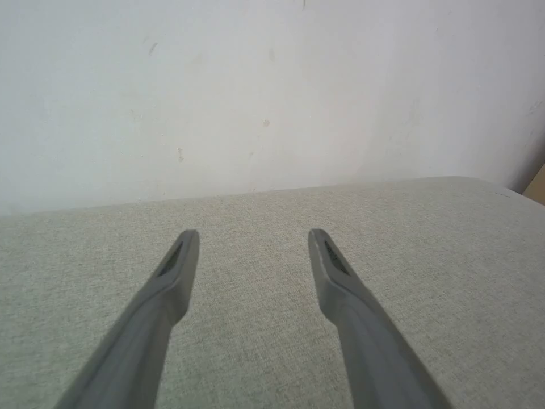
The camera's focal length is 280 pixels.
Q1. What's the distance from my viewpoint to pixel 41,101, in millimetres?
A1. Its depth is about 298 millimetres.

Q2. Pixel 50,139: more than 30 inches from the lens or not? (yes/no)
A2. no

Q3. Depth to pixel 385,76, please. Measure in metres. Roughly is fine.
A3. Roughly 0.47 metres from the viewpoint.

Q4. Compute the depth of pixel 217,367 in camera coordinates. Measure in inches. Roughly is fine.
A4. 5 inches from the camera.

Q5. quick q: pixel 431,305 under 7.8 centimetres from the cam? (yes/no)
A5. no

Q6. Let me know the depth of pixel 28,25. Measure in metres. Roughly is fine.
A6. It's 0.26 metres away.

